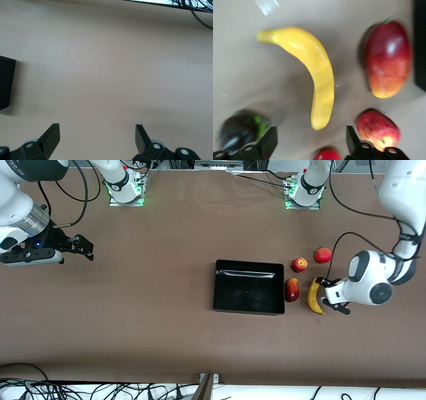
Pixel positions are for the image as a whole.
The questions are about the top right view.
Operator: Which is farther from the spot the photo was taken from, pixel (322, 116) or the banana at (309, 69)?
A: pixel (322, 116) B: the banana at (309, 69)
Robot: A
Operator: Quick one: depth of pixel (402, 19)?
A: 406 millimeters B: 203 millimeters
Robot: B
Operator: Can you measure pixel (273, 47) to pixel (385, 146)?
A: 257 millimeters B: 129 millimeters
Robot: A
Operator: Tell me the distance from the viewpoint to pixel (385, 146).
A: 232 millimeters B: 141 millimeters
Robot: A
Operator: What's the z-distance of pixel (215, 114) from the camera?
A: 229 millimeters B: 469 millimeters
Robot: A
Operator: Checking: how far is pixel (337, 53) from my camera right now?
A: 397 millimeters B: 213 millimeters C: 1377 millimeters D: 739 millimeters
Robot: B
